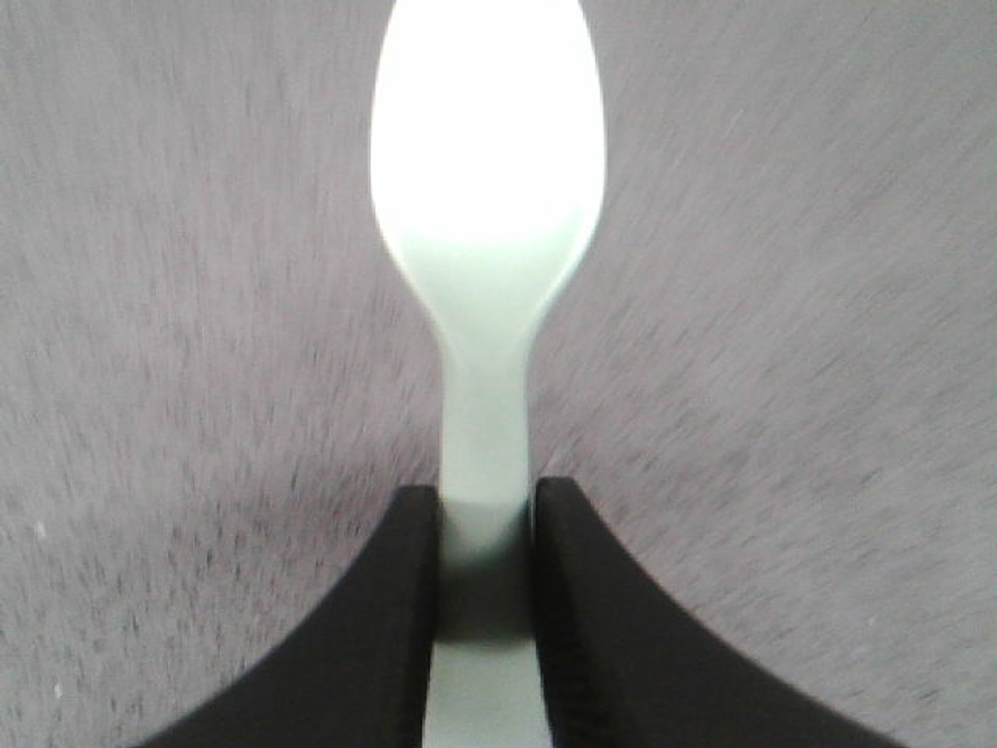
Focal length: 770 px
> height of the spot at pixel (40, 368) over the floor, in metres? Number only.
0.00
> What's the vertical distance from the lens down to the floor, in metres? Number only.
0.35
